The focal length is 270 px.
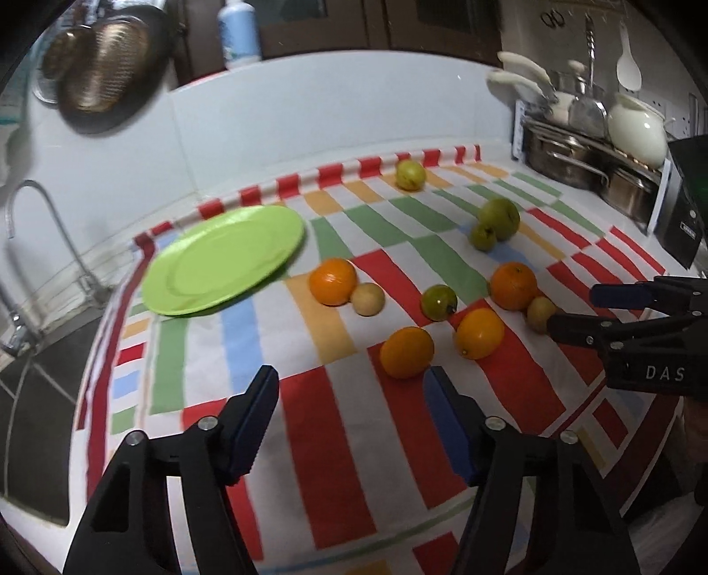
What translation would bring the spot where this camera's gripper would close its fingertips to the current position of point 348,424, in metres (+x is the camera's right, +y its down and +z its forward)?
(-0.001, 0.041, 0.024)

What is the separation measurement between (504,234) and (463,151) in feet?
1.12

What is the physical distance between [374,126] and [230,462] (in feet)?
1.70

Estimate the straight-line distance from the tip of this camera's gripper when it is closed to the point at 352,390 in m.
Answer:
0.05

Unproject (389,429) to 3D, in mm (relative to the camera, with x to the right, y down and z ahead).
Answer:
(23, 77, 149)

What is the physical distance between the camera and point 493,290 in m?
0.20

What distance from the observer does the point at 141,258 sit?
1.212ft

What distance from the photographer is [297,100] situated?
34.9 cm

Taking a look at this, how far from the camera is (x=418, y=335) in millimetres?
167

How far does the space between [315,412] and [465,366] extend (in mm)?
105

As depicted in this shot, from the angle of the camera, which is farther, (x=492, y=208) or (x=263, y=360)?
(x=492, y=208)

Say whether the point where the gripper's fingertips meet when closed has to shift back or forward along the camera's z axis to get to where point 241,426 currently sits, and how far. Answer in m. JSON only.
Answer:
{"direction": "back", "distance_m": 0.055}

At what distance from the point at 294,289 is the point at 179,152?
0.33 m

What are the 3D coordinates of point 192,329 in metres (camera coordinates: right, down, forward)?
(-0.149, 0.027, 0.225)

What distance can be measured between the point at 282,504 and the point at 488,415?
5.30 inches

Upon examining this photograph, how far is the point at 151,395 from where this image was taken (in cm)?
17.3

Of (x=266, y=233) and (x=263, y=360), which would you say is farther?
(x=266, y=233)

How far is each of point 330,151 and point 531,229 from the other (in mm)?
350

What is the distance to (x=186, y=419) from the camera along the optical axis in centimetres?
15.9

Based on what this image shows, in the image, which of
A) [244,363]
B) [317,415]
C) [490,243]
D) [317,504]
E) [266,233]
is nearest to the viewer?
[317,504]

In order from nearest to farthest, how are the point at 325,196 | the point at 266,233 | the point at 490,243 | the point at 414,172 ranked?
the point at 490,243 < the point at 266,233 < the point at 414,172 < the point at 325,196

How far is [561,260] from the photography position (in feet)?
0.79

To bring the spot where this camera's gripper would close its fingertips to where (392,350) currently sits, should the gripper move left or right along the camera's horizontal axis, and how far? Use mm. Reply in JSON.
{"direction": "right", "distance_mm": 26}

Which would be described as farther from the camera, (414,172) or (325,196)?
(325,196)

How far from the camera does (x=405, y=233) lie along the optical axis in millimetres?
305

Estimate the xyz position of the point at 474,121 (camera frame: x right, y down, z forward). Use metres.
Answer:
(0.279, -0.406, 0.471)

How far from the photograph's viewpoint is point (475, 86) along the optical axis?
41.1 cm
